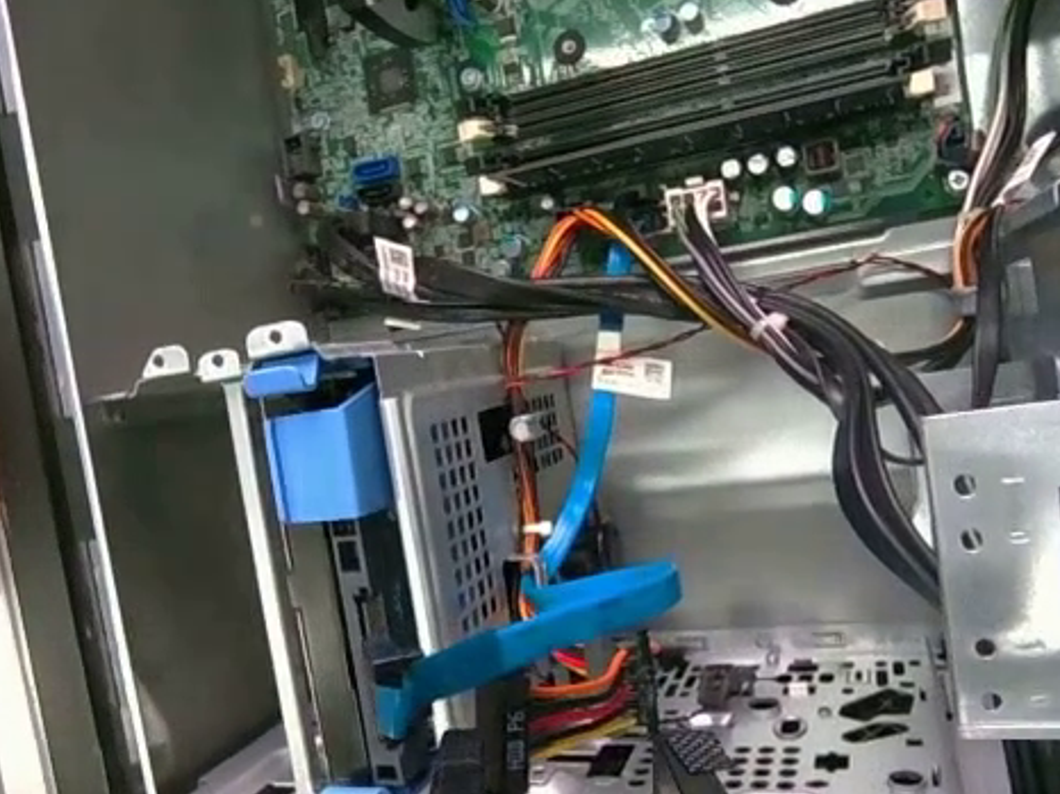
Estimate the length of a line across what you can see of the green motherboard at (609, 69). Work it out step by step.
Real size ≈ 24.9 cm
Endpoints: (280, 69), (958, 69)
Apparent size = 958 − 280 = 678 px
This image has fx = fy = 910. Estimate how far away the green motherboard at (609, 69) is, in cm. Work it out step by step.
Distance = focal length × real size / apparent size = 910 × 24.9 / 678 = 33.4 cm
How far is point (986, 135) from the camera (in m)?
0.28
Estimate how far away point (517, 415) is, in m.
0.28
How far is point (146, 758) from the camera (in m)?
0.23
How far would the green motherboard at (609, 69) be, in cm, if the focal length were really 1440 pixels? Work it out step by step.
Distance = focal length × real size / apparent size = 1440 × 24.9 / 678 = 52.9 cm
